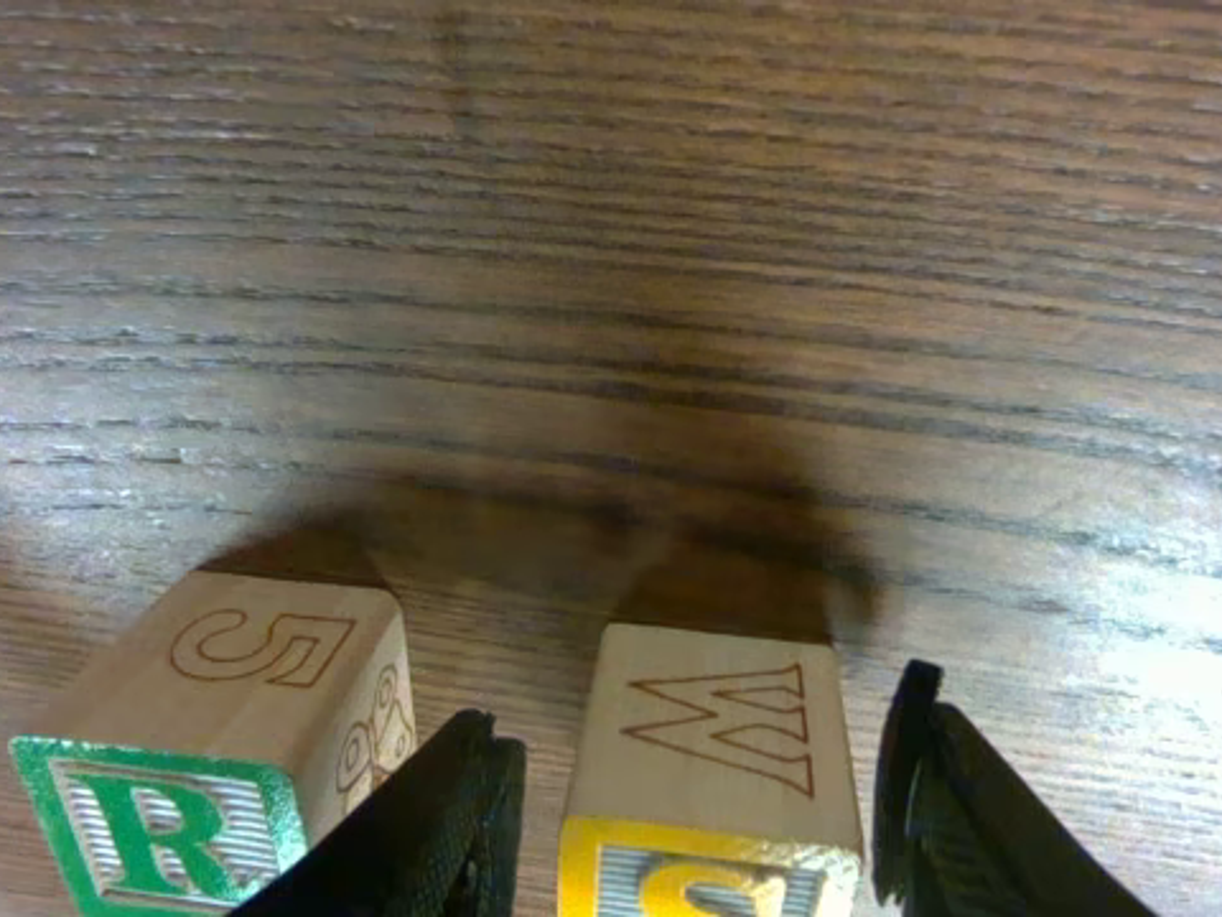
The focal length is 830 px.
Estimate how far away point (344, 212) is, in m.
0.087
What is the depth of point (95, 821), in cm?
8.8
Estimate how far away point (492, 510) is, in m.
0.101
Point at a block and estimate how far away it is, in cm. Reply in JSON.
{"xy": [714, 829], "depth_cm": 8.0}
